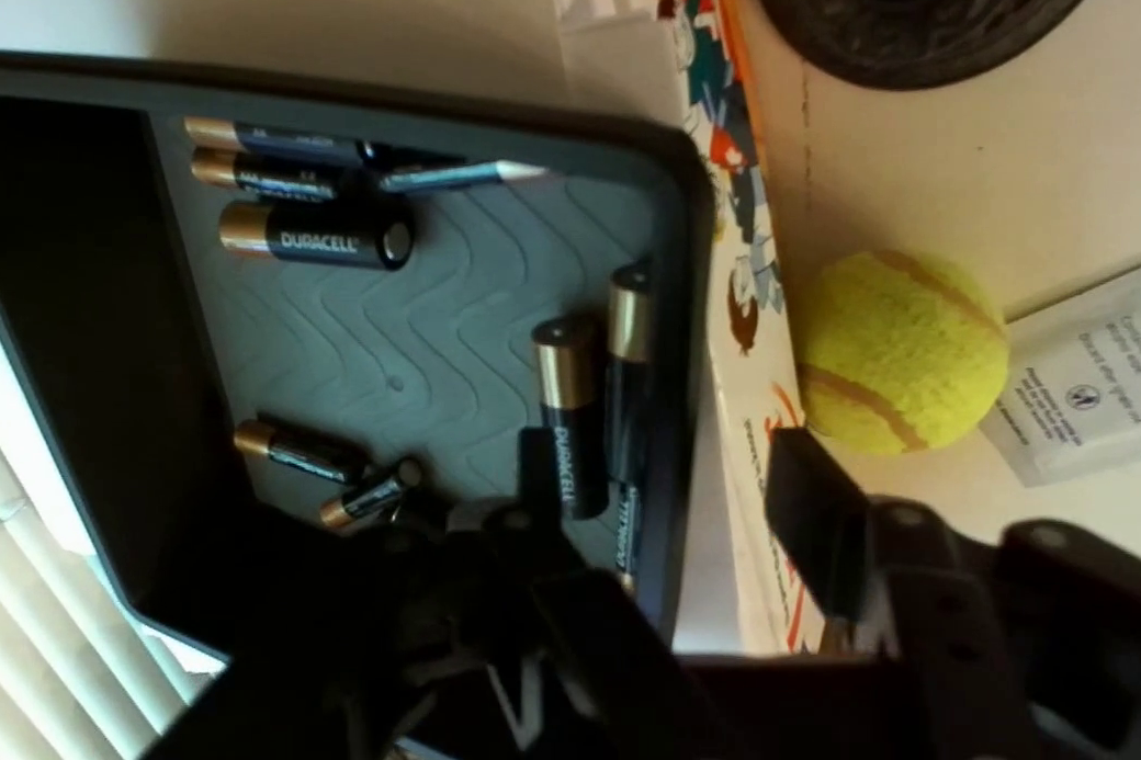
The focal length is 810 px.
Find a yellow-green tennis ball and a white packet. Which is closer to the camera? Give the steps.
Yellow-green tennis ball: pixel (897, 319), depth ≈ 22.0 cm
White packet: pixel (1108, 401), depth ≈ 25.4 cm
Comparison: 22.0 < 25.4
Closer: yellow-green tennis ball
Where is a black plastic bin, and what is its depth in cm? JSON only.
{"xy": [167, 339], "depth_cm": 22.7}
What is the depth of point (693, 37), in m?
0.178
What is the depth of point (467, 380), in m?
0.197
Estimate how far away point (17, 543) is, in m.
0.359
